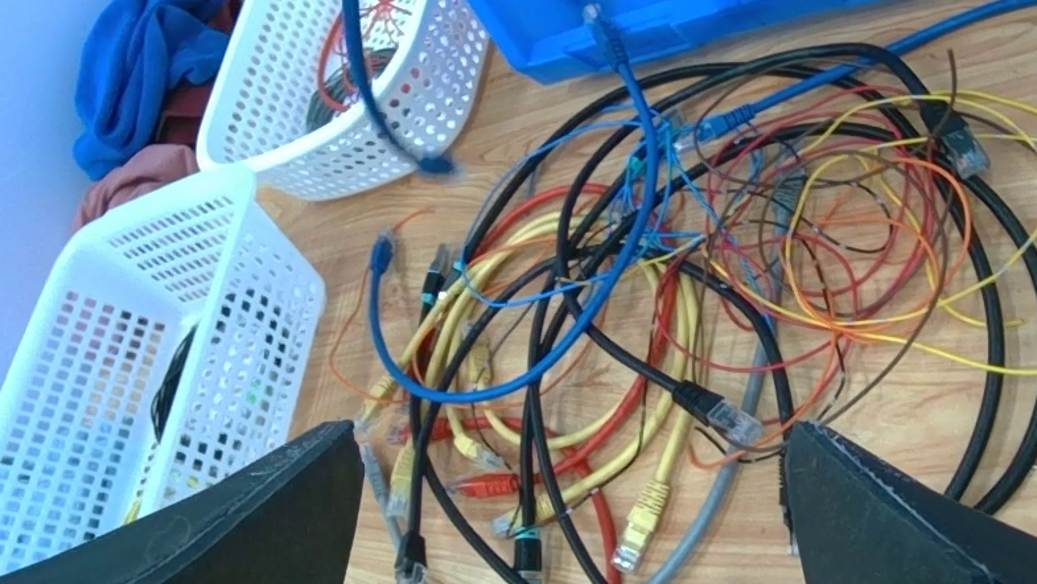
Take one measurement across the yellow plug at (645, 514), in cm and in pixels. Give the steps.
Real span ≈ 4.4 cm
Edge pixels: (619, 568), (662, 483)
Span in pixels = sqrt((662 - 619)^2 + (568 - 483)^2) = 95 px
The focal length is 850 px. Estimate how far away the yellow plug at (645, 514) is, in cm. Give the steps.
Depth = focal length * real span / span in pixels = 850 * 4.4 / 95 = 39.4 cm
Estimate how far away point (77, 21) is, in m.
0.88
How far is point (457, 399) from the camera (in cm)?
44.8
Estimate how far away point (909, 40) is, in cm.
41.2
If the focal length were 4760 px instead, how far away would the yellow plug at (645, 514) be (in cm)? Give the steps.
Depth = focal length * real span / span in pixels = 4760 * 4.4 / 95 = 220.5 cm
